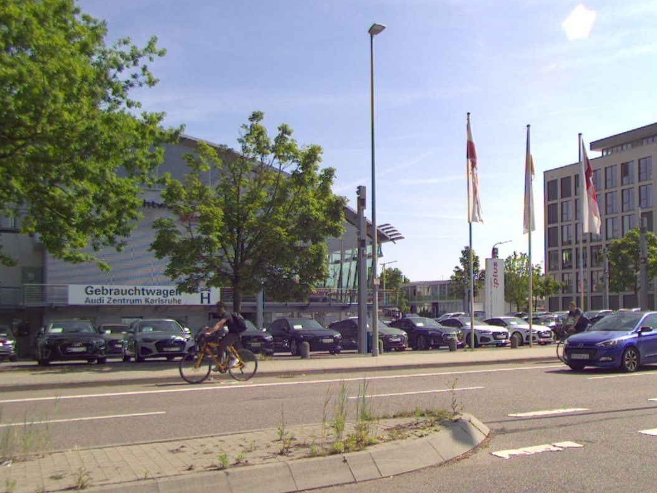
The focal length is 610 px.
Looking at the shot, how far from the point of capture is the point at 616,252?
4766 cm

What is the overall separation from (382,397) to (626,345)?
317 inches

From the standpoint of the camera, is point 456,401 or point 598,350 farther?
point 598,350

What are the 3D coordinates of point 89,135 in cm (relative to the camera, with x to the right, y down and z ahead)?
(-540, -240, 1453)

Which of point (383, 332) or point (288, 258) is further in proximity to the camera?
point (383, 332)

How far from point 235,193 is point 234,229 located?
1169 millimetres

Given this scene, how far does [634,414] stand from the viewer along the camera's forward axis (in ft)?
24.3

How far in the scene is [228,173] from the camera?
1997 centimetres

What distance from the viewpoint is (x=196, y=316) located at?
120ft

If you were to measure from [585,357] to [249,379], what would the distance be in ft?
27.9

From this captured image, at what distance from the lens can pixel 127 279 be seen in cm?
3513

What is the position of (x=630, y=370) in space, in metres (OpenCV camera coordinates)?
(6.76, 2.65, 13.12)

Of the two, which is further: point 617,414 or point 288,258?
point 288,258

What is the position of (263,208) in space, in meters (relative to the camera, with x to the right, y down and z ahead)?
(-1.90, -1.06, 18.50)

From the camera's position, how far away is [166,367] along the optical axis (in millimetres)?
15019

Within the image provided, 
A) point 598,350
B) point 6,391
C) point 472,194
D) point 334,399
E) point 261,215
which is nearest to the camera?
point 334,399

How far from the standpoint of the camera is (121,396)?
1021cm

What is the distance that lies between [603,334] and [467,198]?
940cm

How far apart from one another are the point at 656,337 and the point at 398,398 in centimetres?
906

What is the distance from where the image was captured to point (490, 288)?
106ft

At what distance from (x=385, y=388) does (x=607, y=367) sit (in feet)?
21.5

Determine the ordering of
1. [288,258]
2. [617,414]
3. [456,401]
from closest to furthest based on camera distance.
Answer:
[617,414] < [456,401] < [288,258]

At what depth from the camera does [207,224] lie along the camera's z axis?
54.8 feet
